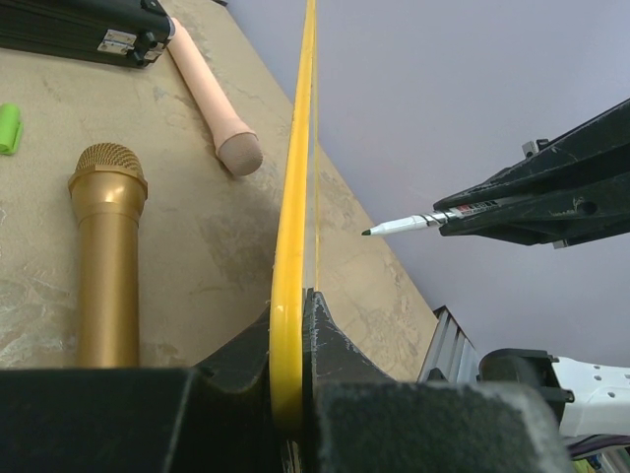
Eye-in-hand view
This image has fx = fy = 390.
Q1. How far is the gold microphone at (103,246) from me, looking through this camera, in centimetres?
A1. 23.5 cm

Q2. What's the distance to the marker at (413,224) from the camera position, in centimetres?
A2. 23.8 cm

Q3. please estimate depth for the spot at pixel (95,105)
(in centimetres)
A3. 33.4 cm

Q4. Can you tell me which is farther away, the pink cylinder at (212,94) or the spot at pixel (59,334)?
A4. The pink cylinder at (212,94)

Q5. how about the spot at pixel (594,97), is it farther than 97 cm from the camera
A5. No

